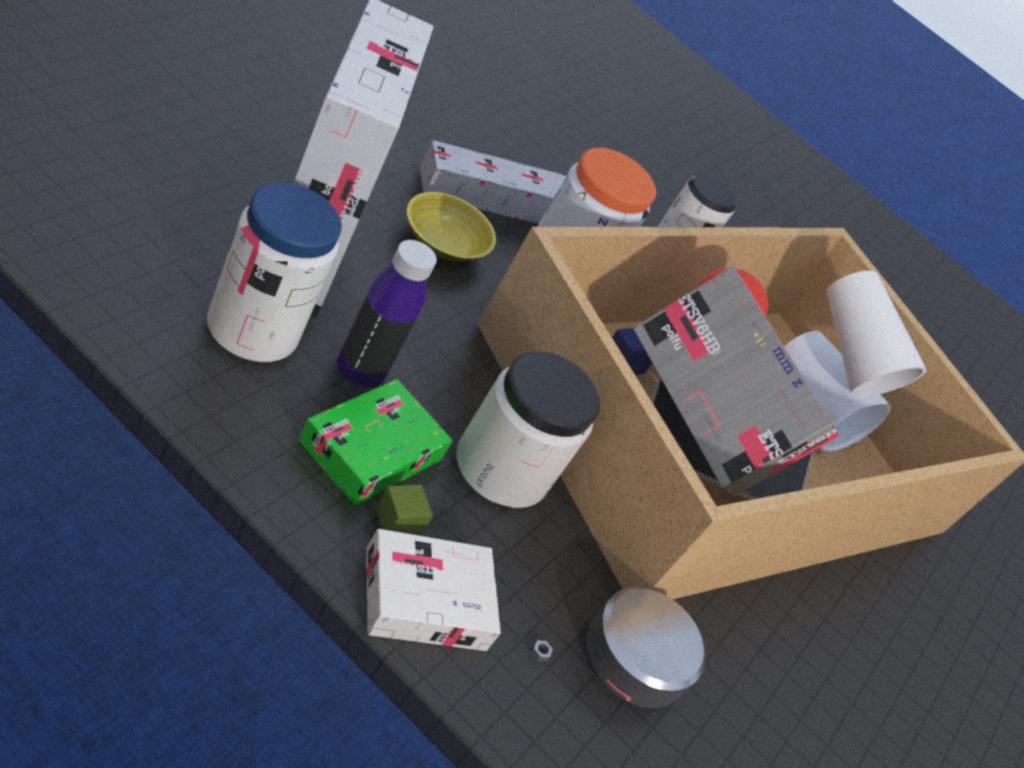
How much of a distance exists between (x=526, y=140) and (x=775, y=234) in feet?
1.029

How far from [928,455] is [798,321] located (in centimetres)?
20.5

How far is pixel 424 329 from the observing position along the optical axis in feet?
3.356

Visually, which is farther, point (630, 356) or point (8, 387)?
point (8, 387)

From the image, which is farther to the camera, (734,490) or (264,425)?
(734,490)

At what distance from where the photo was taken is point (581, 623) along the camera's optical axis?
0.878 m

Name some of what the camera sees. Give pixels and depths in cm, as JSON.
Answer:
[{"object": "bowl", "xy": [450, 226], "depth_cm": 113.0}, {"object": "box", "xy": [362, 116], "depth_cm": 84.1}]

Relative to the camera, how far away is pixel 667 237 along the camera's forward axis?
1060mm

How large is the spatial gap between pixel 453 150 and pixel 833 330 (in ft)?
1.420

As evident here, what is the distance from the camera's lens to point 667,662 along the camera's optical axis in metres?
0.841

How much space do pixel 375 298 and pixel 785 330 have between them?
0.541 metres

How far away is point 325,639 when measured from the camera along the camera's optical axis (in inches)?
71.99

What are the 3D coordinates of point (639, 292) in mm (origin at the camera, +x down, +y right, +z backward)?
(-87, 121, -1114)

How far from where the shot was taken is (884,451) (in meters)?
1.176

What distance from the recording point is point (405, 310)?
2.916ft

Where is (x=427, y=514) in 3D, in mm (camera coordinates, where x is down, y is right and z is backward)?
(95, -61, -849)

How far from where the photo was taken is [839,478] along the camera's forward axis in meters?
1.124

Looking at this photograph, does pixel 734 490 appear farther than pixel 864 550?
No
